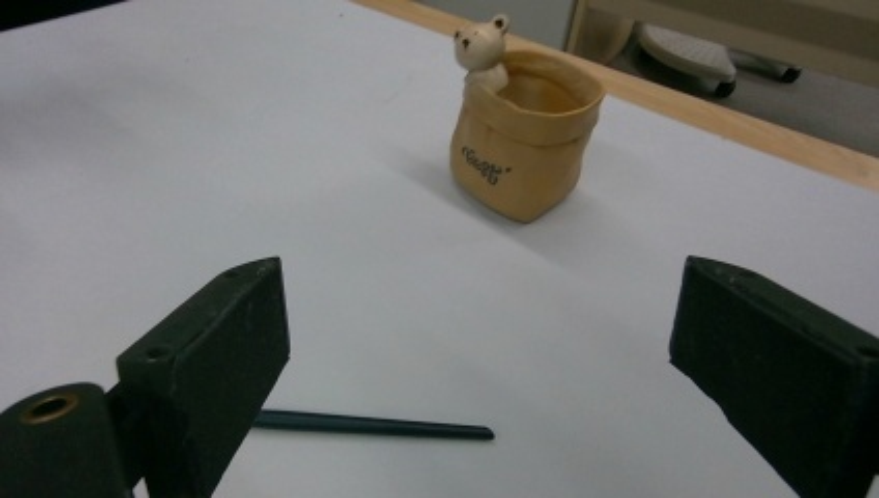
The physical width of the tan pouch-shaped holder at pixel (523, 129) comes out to 73 millimetres.
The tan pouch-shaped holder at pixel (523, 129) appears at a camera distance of 234 millimetres.
